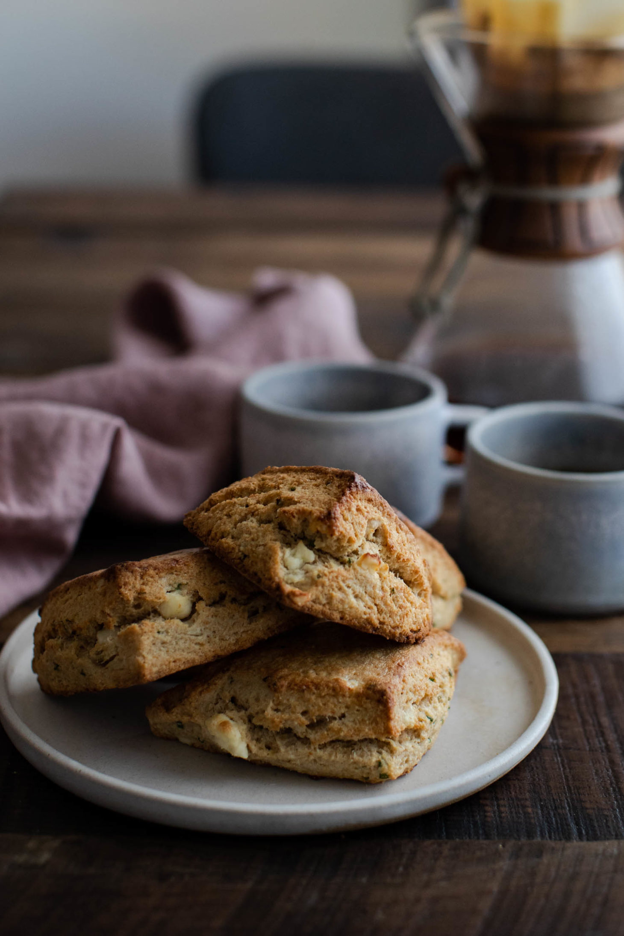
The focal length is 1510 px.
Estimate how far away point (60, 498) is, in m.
0.590
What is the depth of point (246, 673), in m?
0.469
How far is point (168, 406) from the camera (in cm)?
66.0
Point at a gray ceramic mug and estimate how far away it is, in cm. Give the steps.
Position in the image: (355, 426)
Edges: (241, 400), (457, 467)
Apparent span = √((457 - 241)² + (467 - 400)²) = 226 px
Actual span ≈ 9.0 cm
Distance = focal length × actual span / apparent span = 1510 × 9.0 / 226 = 60.1 cm
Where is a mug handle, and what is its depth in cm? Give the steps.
Position in the image: (460, 421)
Edges: (447, 487), (465, 405)
Apparent span = √((465 - 447)² + (487 - 405)²) = 84 px
Actual span ≈ 3.5 cm
Distance = focal length × actual span / apparent span = 1510 × 3.5 / 84 = 62.9 cm
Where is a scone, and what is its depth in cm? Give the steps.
Position in the image: (318, 704)
Edges: (147, 715), (453, 690)
Apparent span = √((453 - 147)² + (715 - 690)²) = 307 px
Actual span ≈ 9.4 cm
Distance = focal length × actual span / apparent span = 1510 × 9.4 / 307 = 46.2 cm
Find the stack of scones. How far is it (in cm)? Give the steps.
Position in the image: (276, 628)
Edges: (36, 628), (463, 647)
Apparent span = √((463 - 36)² + (647 - 628)²) = 427 px
Actual span ≈ 13.3 cm
Distance = focal length × actual span / apparent span = 1510 × 13.3 / 427 = 47.0 cm
